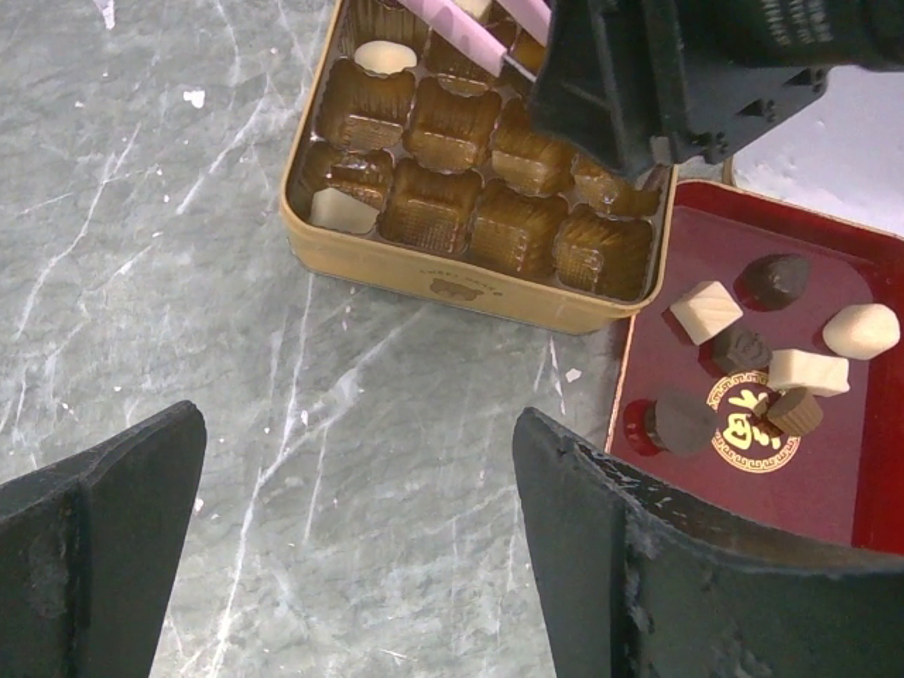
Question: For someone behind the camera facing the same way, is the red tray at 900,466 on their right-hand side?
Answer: Yes

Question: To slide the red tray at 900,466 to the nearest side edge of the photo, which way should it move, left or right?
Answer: Right

